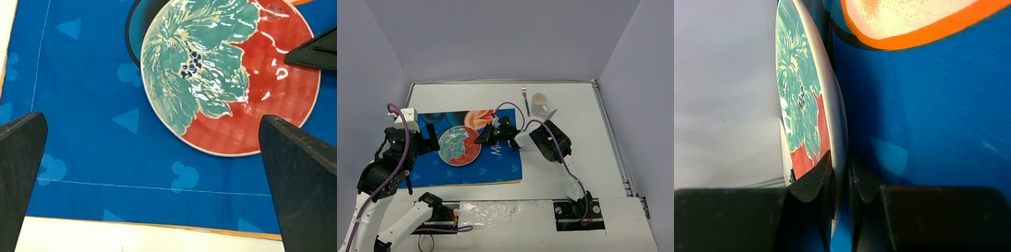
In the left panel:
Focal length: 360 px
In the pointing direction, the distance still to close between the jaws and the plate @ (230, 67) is 21.6 centimetres.
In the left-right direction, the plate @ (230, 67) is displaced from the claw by 8.4 centimetres to the right.
